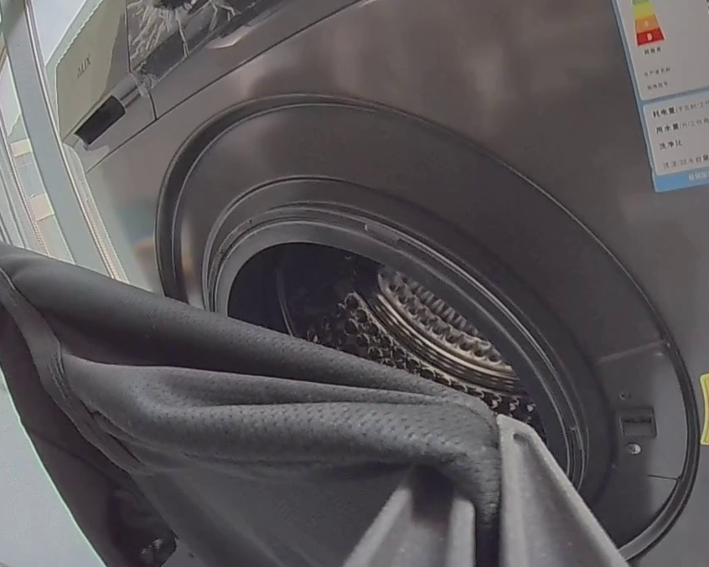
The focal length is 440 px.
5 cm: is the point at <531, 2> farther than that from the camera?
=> yes
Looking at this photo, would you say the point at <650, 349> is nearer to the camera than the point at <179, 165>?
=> yes
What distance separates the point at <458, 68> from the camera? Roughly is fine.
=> 16 cm
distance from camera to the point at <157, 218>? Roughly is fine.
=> 37 cm
